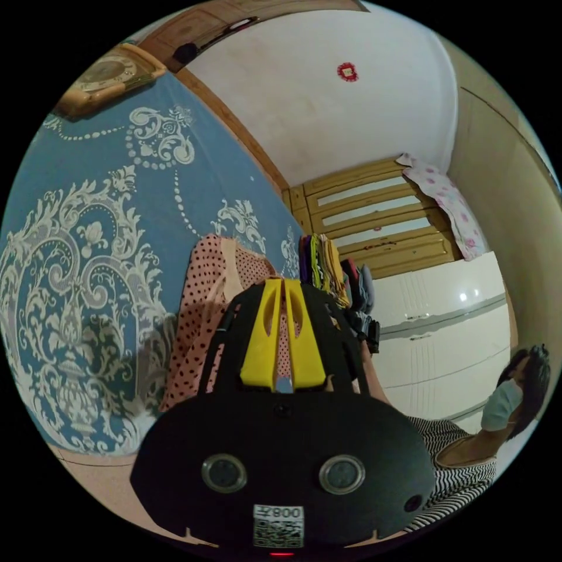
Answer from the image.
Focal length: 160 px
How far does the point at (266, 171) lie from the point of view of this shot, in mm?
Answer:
2335
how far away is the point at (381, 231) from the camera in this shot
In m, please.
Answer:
1.838
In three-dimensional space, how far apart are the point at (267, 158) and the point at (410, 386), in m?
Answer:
3.552
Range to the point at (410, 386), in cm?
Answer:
122.4
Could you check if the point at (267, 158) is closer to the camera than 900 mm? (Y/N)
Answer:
N.
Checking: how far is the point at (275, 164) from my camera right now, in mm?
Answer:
2257
